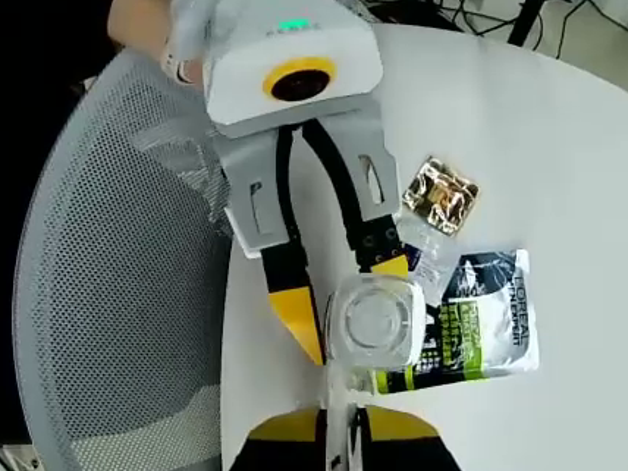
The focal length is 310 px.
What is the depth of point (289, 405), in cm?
24.8
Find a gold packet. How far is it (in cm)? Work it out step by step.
Location: (443, 198)
Opposite edges: (413, 179), (467, 215)
Size in the image = √((467 - 413)² + (215 - 179)²) = 65 px
Actual size ≈ 6.2 cm
Depth = focal length · actual size / size in the image = 310 · 6.2 / 65 = 29.6 cm
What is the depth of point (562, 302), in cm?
25.7
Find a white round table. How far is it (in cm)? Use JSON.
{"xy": [584, 212], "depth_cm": 27.5}
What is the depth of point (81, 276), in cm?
17.9
